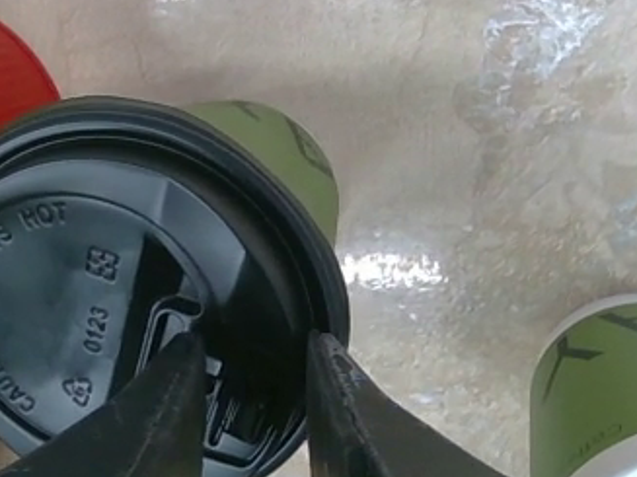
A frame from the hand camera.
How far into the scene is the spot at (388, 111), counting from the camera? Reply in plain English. Relative to the camera, the spot at (388, 111) sits at a depth of 9.7 in.
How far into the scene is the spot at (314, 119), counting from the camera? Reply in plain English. Relative to the camera, the spot at (314, 119) sits at a depth of 9.9 in.
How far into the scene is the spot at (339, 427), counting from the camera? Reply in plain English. Relative to the camera, the spot at (339, 427) sits at a depth of 3.8 in.
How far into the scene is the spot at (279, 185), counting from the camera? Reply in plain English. Relative to the camera, the spot at (279, 185) sits at a depth of 5.8 in.
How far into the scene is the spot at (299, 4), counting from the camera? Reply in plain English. Relative to the camera, the spot at (299, 4) sits at a depth of 9.4 in.
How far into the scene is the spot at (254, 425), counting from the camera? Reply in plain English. Relative to the camera, the spot at (254, 425) sits at a depth of 5.9 in.
